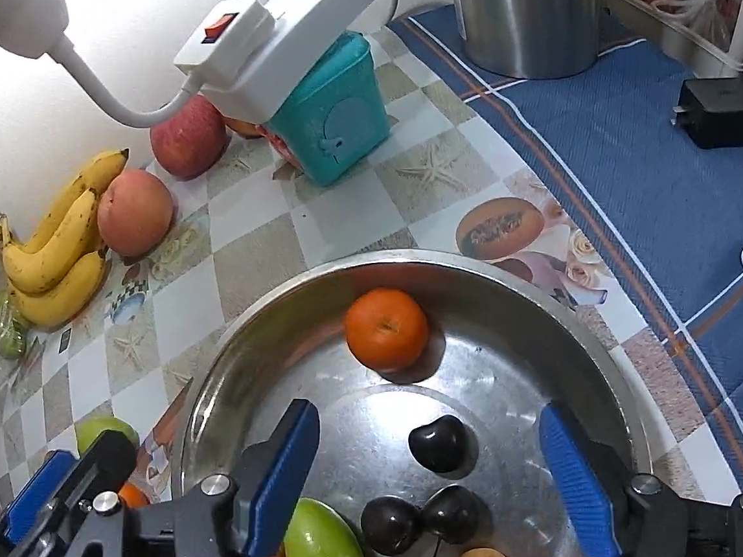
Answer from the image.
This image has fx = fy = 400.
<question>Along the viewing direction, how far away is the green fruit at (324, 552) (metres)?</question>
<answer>0.145 m</answer>
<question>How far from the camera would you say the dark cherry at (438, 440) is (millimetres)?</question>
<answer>168 mm</answer>
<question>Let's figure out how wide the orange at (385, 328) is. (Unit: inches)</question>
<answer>1.6 in</answer>
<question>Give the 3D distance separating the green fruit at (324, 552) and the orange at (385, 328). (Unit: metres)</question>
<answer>0.107 m</answer>
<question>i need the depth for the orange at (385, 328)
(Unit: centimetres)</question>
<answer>18.1 cm</answer>
